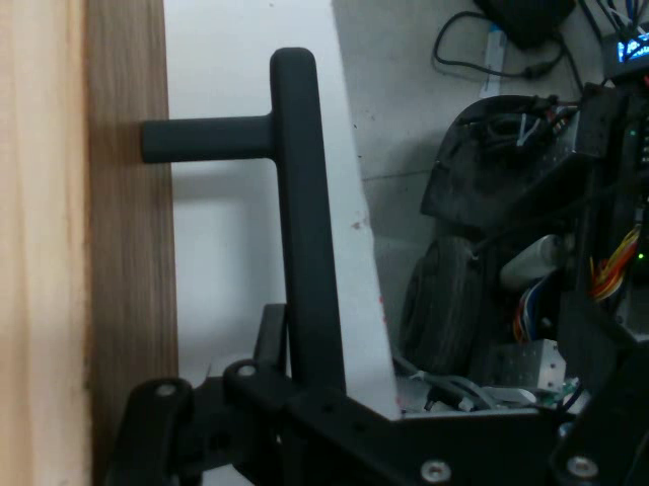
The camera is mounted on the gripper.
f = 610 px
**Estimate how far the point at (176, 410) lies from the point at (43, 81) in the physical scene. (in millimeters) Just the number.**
65

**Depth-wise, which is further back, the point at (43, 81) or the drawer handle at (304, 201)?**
drawer handle at (304, 201)

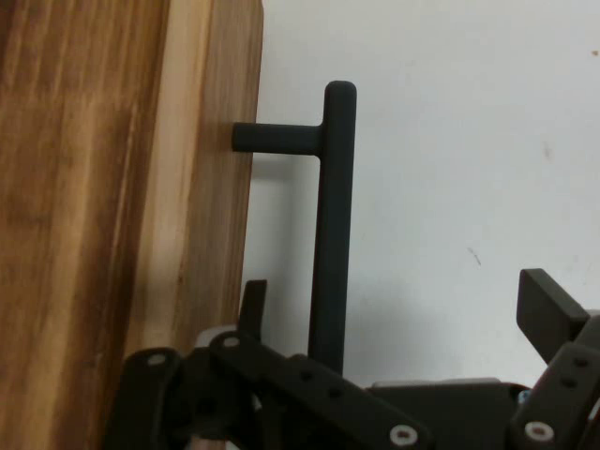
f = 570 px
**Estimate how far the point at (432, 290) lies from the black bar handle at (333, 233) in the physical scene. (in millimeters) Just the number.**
85

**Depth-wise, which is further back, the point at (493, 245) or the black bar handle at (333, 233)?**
point at (493, 245)

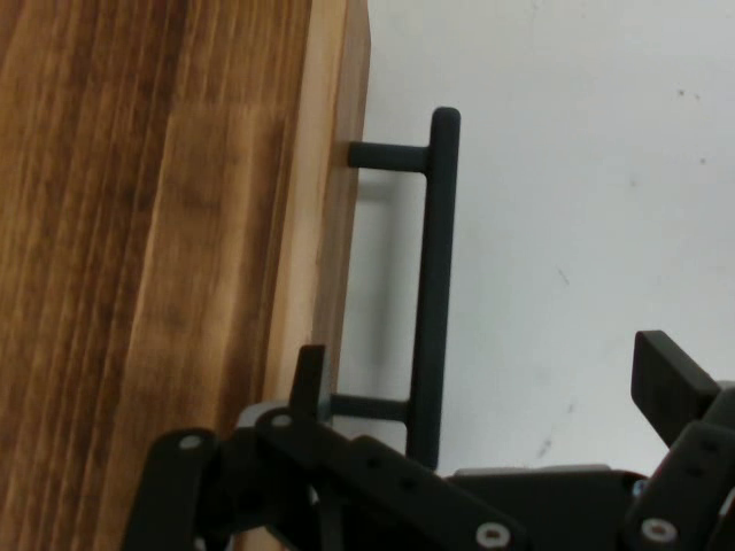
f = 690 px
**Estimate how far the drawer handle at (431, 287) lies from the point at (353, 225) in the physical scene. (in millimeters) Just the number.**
93

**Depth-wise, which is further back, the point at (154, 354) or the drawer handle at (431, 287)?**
drawer handle at (431, 287)

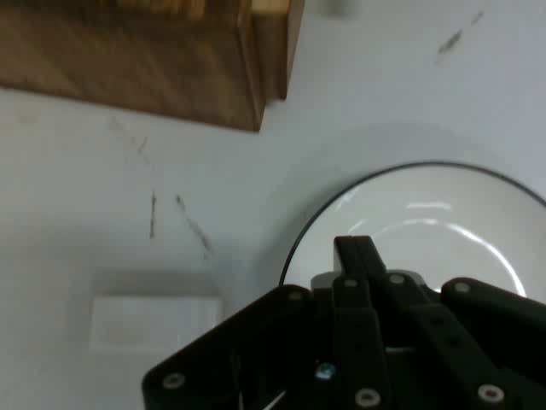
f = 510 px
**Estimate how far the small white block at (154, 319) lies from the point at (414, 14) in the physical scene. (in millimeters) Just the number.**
252

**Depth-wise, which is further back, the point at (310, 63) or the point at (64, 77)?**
point at (310, 63)

